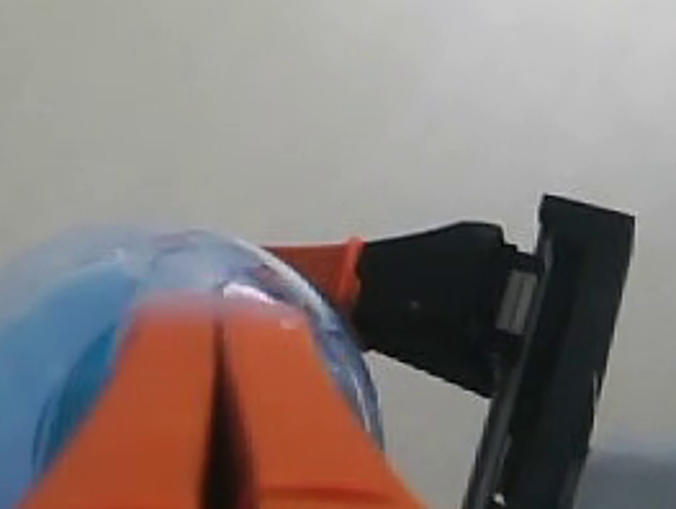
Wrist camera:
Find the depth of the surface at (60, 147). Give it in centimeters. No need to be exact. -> 42
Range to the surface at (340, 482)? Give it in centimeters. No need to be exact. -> 9
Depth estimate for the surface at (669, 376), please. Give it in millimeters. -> 470
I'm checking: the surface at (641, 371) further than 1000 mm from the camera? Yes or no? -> No.
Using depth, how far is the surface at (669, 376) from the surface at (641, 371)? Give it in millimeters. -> 11
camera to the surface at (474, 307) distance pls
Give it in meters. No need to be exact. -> 0.27
